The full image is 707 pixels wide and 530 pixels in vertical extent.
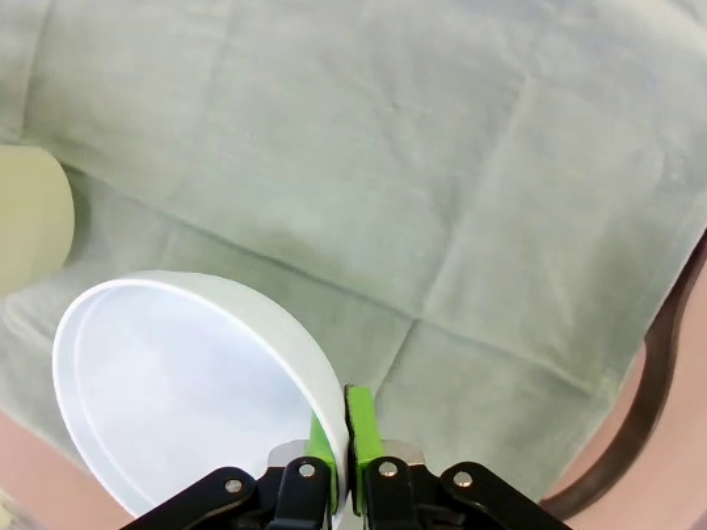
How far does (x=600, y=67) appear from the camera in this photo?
144 millimetres

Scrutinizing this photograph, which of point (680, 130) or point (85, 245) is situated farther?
point (85, 245)

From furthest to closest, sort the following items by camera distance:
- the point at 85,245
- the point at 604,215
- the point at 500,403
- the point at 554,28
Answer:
the point at 85,245 → the point at 500,403 → the point at 604,215 → the point at 554,28

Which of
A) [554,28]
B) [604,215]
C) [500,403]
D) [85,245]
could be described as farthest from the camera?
[85,245]

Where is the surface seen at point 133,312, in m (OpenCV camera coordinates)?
(-0.070, 0.015, 0.141)

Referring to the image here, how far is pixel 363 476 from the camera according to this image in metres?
0.11

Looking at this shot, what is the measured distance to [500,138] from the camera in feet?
0.52

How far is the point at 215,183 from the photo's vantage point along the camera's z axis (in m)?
0.19

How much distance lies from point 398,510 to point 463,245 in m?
0.10

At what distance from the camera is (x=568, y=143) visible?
0.16 m

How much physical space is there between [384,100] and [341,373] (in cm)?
10.9

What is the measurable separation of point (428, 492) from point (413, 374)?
0.09 m

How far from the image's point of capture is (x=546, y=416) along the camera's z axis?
18.0cm

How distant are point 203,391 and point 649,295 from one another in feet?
0.54

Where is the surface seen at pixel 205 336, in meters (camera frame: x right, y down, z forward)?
(-0.047, 0.023, 0.146)

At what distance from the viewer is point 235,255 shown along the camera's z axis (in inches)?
7.55

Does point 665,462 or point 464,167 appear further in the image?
point 665,462

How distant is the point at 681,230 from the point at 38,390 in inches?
12.58

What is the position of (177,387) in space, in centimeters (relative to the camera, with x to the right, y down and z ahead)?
(-6.1, 4.3, 15.5)

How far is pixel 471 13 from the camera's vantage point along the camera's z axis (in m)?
0.15

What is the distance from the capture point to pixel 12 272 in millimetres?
156

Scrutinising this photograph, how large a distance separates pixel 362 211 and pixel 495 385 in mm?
86

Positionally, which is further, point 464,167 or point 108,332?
point 464,167
